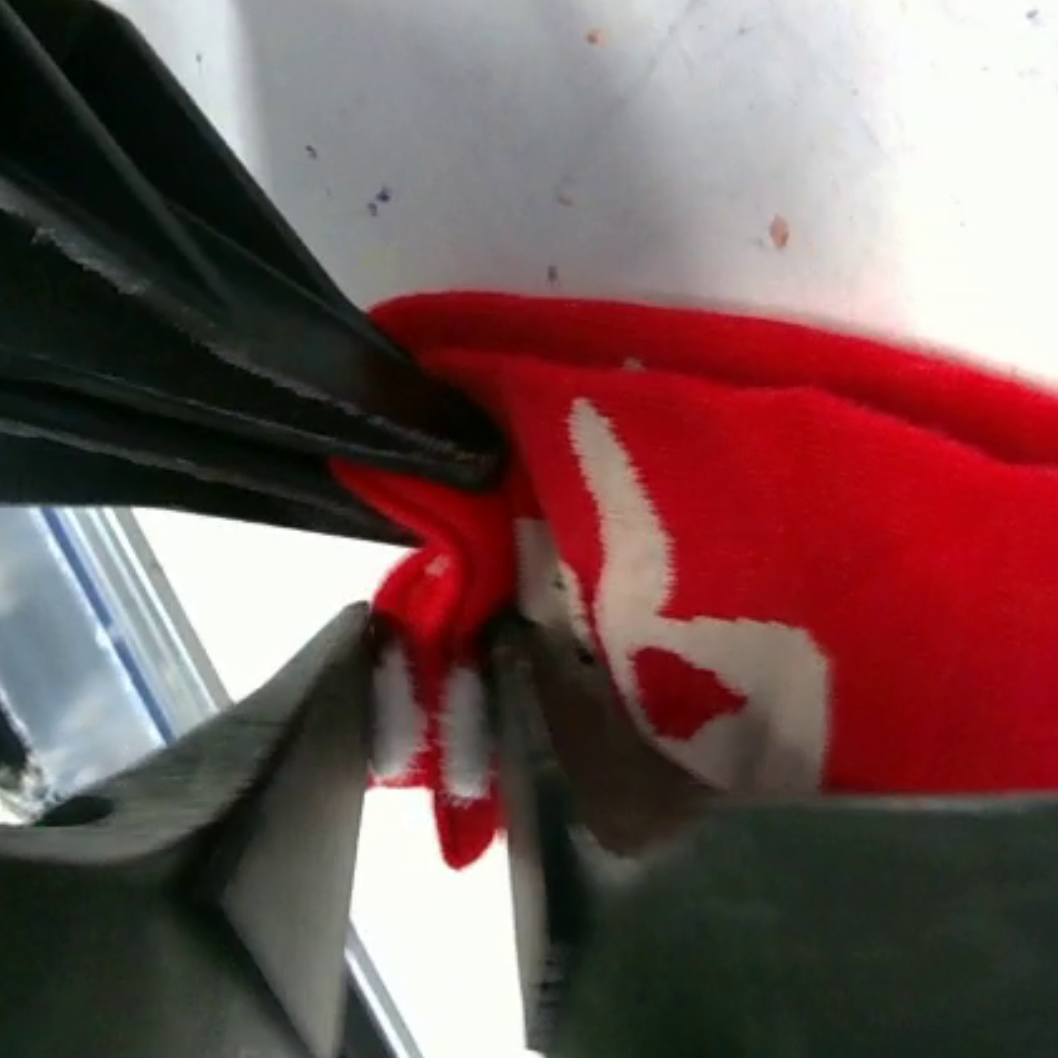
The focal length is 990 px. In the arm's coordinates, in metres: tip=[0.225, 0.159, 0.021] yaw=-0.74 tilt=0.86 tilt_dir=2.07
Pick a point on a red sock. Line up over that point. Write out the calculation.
Red sock: at (858, 564)
Going straight down, the gripper lands at: (490, 591)
Error right in the picture ≈ 0.056 m
Error up in the picture ≈ 0.042 m
Picture right, in the arm's axes = (cos(yaw), sin(yaw)) = (cos(-0.74), sin(-0.74)) = (0.738, -0.674)
Picture up, in the arm's axes = (-sin(yaw), cos(yaw)) = (0.674, 0.738)
Move = error right · picture right + error up · picture up = 0.056 · (0.738, -0.674) + 0.042 · (0.674, 0.738) = (0.070, -0.007) m
Goal = tip + move = (0.225, 0.159) + (0.070, -0.007) = (0.295, 0.152) m
Distance to move = √(0.070² + (-0.007)²) = 0.070 m
Lined up before the move (within 0.02 m)? 0.070 ≥ 0.02, so no
